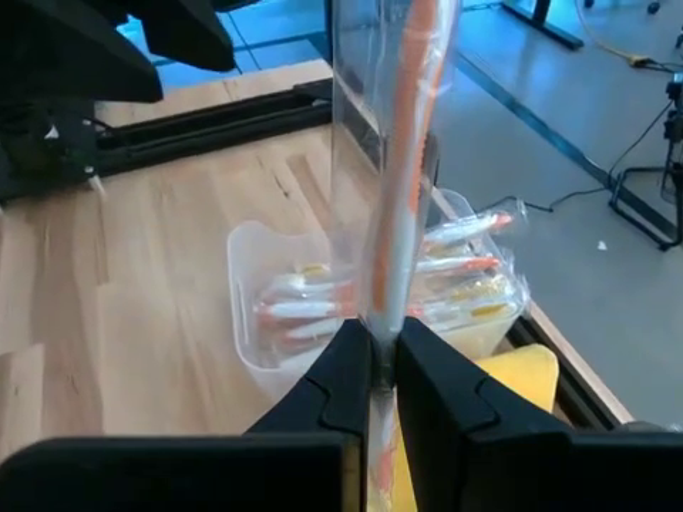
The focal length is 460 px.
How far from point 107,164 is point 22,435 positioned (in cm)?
31.5

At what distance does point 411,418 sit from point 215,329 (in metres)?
0.338

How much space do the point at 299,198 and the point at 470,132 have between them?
74.73 inches

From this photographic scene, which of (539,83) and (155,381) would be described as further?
(539,83)

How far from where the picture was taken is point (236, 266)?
0.355 meters

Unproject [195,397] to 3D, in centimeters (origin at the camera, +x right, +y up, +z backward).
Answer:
(-11.2, -10.9, -35.2)

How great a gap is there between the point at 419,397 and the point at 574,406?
30.3 centimetres

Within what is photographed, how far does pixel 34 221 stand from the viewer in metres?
0.490

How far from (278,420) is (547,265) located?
1722 mm

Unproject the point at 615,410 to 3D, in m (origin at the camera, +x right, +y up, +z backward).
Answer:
(0.192, -0.109, -0.320)

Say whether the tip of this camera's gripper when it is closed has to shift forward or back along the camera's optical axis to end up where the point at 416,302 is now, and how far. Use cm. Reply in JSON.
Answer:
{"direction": "forward", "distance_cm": 22.4}

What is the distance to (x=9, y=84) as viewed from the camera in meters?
0.158

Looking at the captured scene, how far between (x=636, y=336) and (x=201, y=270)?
4.742ft

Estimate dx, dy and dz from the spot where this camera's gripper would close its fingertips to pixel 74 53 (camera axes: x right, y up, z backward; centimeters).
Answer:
(-9.1, 8.0, -2.9)

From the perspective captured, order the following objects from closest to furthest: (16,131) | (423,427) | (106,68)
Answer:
(423,427) → (106,68) → (16,131)

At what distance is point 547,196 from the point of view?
6.143 feet

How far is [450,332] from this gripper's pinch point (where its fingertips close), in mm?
212

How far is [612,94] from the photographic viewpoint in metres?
2.420

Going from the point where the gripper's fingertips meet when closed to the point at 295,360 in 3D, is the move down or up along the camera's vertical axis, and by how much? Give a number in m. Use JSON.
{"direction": "down", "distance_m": 0.058}

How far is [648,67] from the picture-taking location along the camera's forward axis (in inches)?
102.90

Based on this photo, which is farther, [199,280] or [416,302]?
[199,280]

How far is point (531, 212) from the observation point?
1807 millimetres

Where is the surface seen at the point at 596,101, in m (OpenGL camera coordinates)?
(1.332, 0.805, -2.380)

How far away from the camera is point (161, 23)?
0.163 meters

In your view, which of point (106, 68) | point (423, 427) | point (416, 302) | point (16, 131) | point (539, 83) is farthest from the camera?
point (539, 83)

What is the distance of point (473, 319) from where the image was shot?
0.302 meters

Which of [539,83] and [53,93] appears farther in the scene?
[539,83]
